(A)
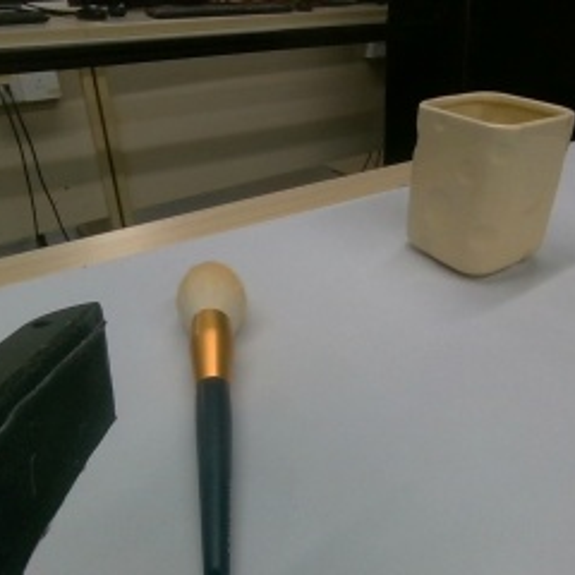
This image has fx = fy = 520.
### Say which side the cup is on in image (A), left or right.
right

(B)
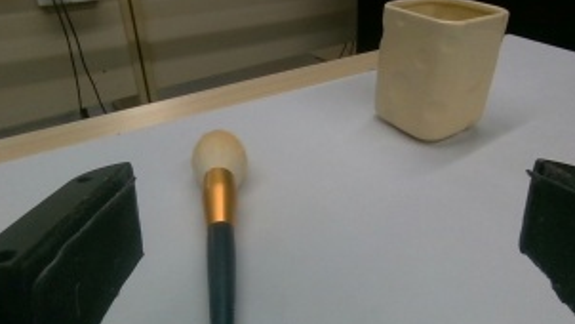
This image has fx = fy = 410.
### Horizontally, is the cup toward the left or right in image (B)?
right

